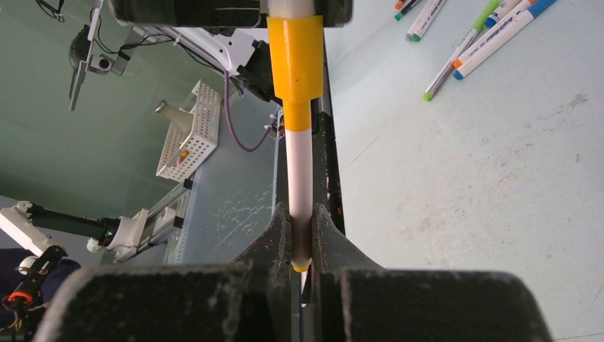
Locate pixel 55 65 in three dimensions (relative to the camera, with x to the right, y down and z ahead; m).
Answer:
(-1.060, -0.452, 1.291)

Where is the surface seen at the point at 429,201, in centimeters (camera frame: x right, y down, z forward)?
(13.4, 3.2, 32.8)

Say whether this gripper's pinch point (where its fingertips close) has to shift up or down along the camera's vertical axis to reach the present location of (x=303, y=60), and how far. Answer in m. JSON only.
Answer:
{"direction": "up", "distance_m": 0.049}

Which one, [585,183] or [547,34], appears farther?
[547,34]

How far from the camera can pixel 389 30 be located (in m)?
0.507

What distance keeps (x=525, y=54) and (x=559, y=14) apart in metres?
0.047

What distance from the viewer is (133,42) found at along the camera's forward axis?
2.678ft

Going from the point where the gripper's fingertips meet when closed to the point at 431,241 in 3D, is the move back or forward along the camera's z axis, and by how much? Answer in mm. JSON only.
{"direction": "forward", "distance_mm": 159}

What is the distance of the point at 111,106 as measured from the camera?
1.472 meters

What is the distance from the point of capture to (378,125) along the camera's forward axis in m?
0.434

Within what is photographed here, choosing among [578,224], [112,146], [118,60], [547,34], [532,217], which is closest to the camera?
[578,224]

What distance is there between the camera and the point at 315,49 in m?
0.086

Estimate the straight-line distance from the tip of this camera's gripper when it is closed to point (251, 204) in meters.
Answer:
0.457

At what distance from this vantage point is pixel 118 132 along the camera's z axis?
155.8cm

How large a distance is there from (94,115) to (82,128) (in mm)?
93

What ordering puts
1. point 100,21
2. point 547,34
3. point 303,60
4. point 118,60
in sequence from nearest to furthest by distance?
1. point 303,60
2. point 547,34
3. point 100,21
4. point 118,60

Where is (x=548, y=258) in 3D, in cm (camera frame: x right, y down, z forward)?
(18.9, 6.7, 23.5)

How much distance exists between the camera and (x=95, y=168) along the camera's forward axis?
163.7 cm

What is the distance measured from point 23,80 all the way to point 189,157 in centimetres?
100.4

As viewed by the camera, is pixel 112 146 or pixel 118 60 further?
pixel 112 146

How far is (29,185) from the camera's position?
63.07 inches

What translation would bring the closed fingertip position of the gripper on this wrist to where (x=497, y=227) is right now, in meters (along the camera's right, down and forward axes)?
(0.172, 0.032, 0.120)

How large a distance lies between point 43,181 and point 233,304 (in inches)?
81.91

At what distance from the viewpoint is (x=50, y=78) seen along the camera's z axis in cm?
131.6

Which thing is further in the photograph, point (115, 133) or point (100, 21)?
point (115, 133)

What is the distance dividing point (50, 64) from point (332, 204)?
1.480 metres

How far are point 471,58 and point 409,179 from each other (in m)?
0.157
